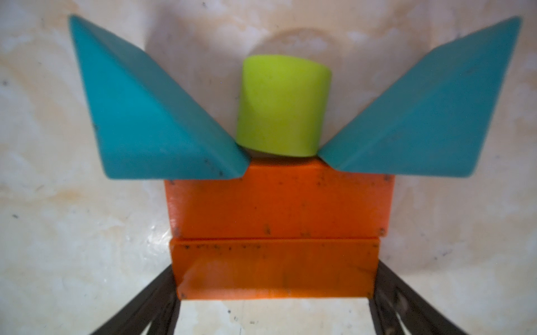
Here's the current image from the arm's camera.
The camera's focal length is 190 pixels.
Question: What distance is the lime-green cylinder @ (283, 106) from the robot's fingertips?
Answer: 7.6cm

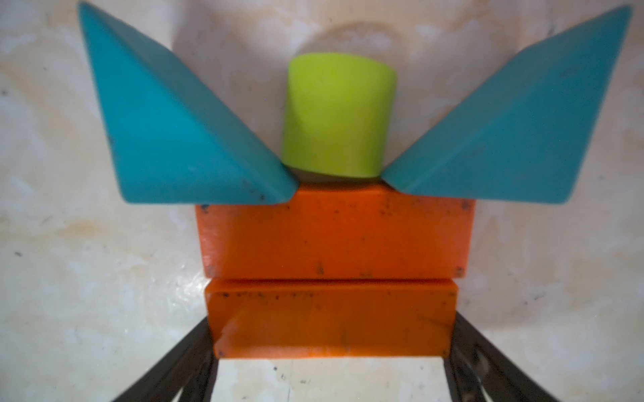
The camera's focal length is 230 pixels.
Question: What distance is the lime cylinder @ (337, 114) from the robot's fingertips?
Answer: 8.0cm

